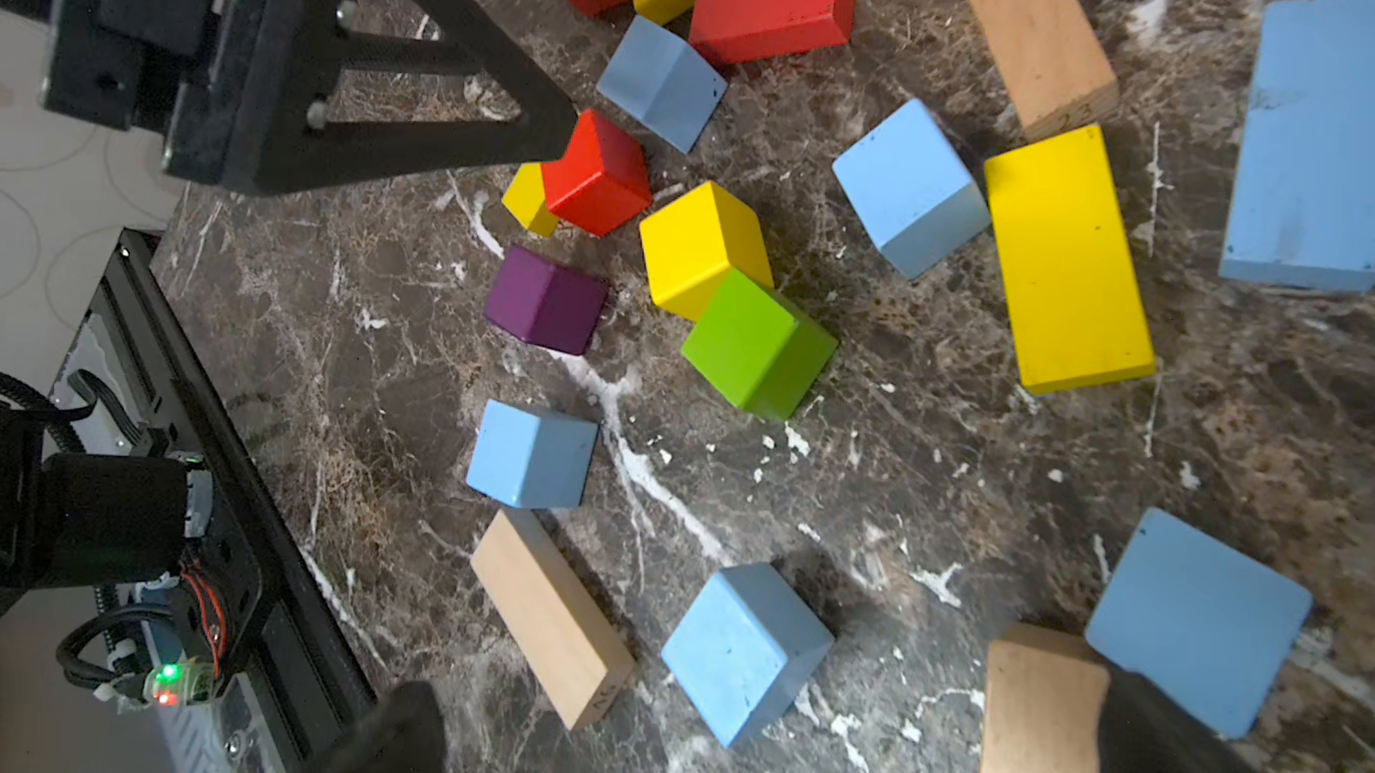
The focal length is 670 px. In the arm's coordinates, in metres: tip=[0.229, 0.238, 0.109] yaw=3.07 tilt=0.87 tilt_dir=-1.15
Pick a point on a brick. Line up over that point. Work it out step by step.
Brick: pixel (775, 5)
Where the gripper would land: (956, 631)
Gap right in the picture ≈ -0.046 m
Gap up in the picture ≈ 0.189 m
Picture right, in the arm's axes = (cos(yaw), sin(yaw)) = (cos(3.07), sin(3.07)) = (-0.997, 0.072)
Picture up, in the arm's axes = (-sin(yaw), cos(yaw)) = (-0.072, -0.997)
Move = gap right × picture right + gap up × picture up = -0.046 × (-0.997, 0.072) + 0.189 × (-0.072, -0.997) = (0.032, -0.192) m
Target = tip + move = (0.229, 0.238) + (0.032, -0.192) = (0.261, 0.046) m
Length of the move = √(0.032² + (-0.192)²) = 0.195 m
Lined up already (within 0.02 m)? 0.195 ≥ 0.02, so no
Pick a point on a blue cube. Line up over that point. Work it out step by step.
Blue cube: pixel (1321, 159)
Where the gripper would land: (956, 631)
Gap right in the picture ≈ 0.091 m
Gap up in the picture ≈ 0.098 m
Picture right, in the arm's axes = (cos(yaw), sin(yaw)) = (cos(3.07), sin(3.07)) = (-0.997, 0.072)
Picture up, in the arm's axes = (-sin(yaw), cos(yaw)) = (-0.072, -0.997)
Move = gap right × picture right + gap up × picture up = 0.091 × (-0.997, 0.072) + 0.098 × (-0.072, -0.997) = (-0.098, -0.091) m
Target = tip + move = (0.229, 0.238) + (-0.098, -0.091) = (0.131, 0.147) m
Length of the move = √((-0.098)² + (-0.091)²) = 0.134 m
Lined up already (within 0.02 m)? 0.134 ≥ 0.02, so no
